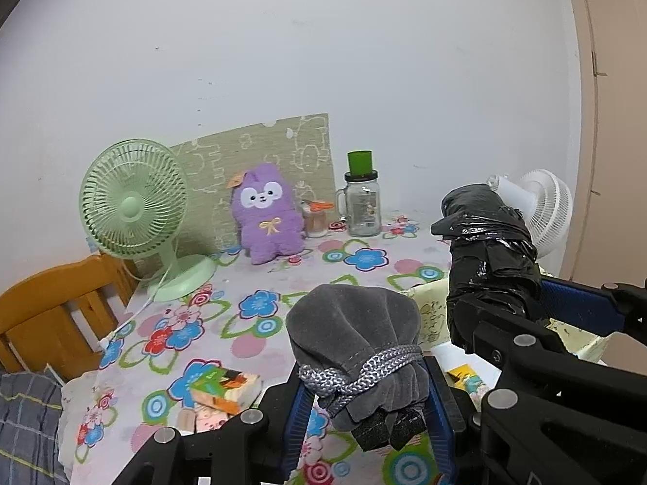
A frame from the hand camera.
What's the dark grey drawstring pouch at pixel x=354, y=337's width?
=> 4.2 centimetres
